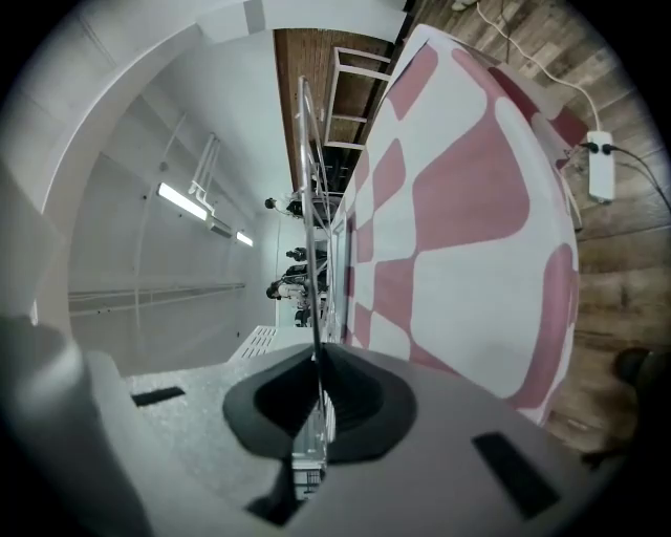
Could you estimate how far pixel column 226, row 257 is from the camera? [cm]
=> around 449.9 cm
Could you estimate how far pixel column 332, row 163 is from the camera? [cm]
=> around 293.8 cm
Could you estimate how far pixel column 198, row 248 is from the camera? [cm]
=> around 311.2 cm
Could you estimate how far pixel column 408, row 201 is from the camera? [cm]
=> around 13.6 cm
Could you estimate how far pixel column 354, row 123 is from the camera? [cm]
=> around 220.2 cm
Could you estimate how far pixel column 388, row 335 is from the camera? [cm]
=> around 16.8 cm
